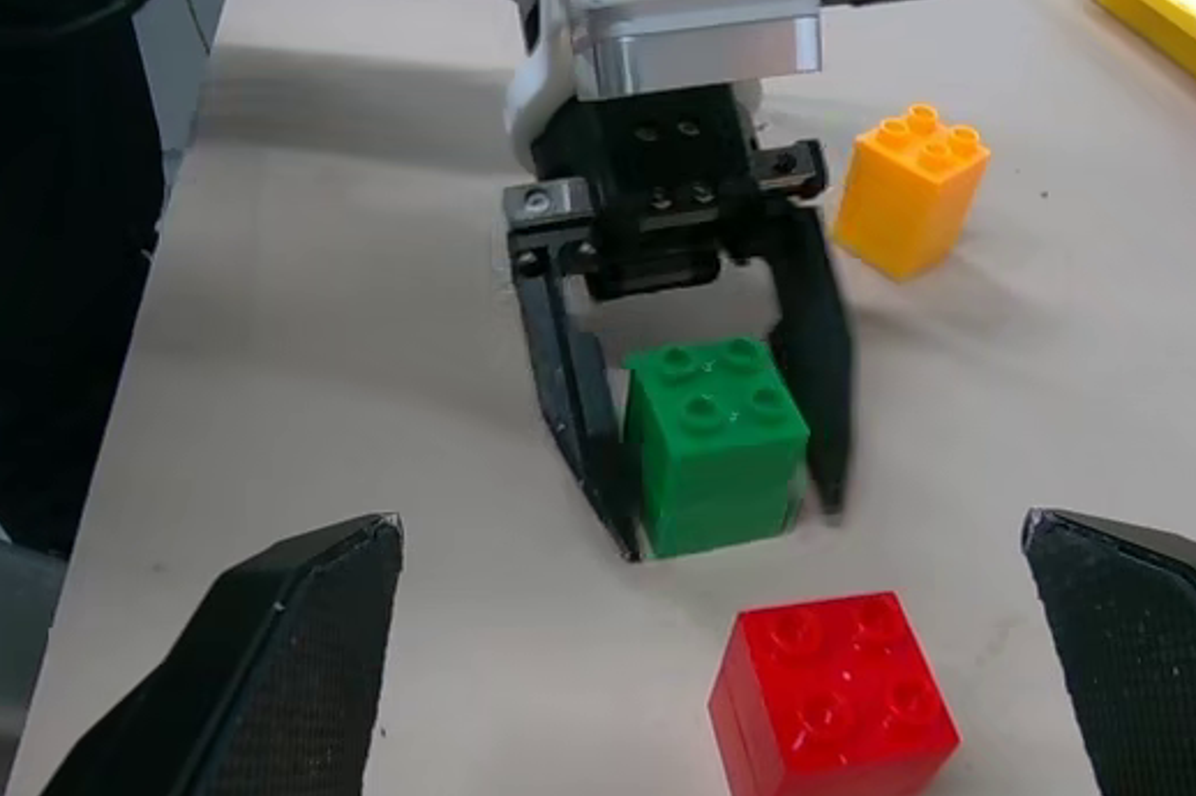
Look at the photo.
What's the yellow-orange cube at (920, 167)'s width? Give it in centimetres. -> 4.0 centimetres
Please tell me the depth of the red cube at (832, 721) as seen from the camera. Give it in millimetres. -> 148 millimetres
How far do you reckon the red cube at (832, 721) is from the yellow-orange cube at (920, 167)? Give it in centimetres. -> 17.7 centimetres
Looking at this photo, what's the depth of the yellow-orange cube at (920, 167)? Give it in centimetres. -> 26.3 centimetres
